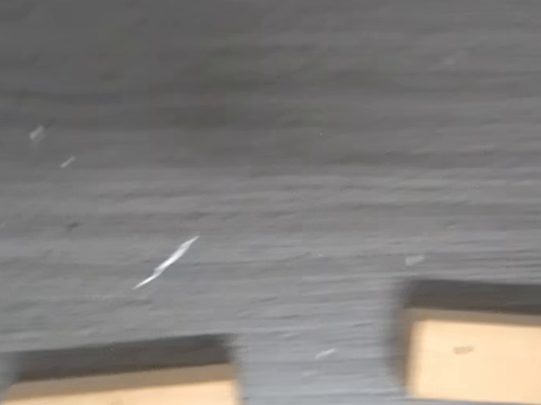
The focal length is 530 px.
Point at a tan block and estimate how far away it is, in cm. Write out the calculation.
Pixel: (483, 358)
Opposite edges: (522, 403), (526, 316)
Span in the image = √((526 − 522)² + (403 − 316)²) = 87 px
Physical span ≈ 2.7 cm
Distance from the camera = focal length × physical span ÷ span in the image = 530 × 2.7 ÷ 87 = 16.4 cm
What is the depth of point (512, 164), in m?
0.181
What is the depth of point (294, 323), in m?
0.183
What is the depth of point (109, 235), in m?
0.176
